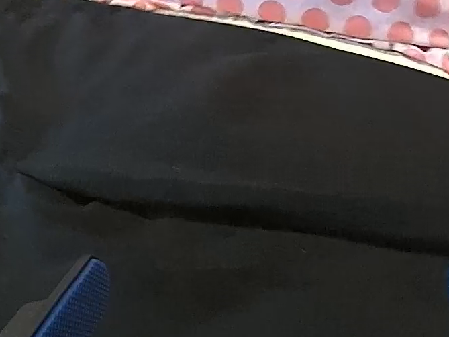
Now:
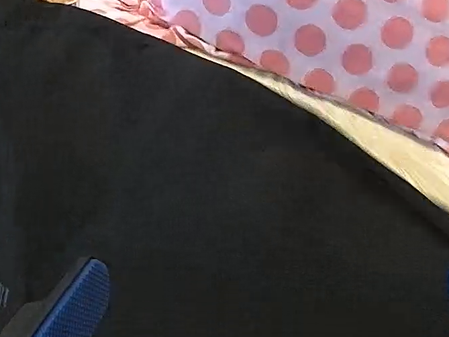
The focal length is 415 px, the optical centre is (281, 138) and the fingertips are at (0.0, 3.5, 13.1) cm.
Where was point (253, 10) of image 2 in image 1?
out of view
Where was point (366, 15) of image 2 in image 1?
out of view
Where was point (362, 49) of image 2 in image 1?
out of view
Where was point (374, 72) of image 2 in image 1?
out of view
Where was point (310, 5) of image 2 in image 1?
out of view
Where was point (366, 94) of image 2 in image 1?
[315, 13]
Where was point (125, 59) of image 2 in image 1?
[99, 19]
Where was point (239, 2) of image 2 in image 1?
out of view
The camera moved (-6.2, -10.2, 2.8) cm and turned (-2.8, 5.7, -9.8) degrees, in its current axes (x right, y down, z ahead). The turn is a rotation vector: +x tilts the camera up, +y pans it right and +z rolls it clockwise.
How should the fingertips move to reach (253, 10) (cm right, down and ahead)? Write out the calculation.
Same point in image 1: out of view, so can't triangulate
Estimated depth ≈ 34.8 cm
Right of the camera ≈ -2.5 cm
Down from the camera ≈ -11.1 cm
From the fingertips = (right, down, depth) - fingertips = (-2.5, -11.1, 34.8) - (0.0, 3.5, 13.1) = (-2.5, -14.6, 21.7) cm
Is that point where the fingertips would close? no
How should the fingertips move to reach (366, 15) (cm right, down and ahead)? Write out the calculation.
Same point in image 1: out of view, so can't triangulate
Estimated depth ≈ 34.1 cm
Right of the camera ≈ 7.3 cm
Down from the camera ≈ -10.6 cm
From the fingertips = (right, down, depth) - fingertips = (7.3, -10.6, 34.1) - (0.0, 3.5, 13.1) = (7.3, -14.1, 21.0) cm
Is that point where the fingertips would close? no
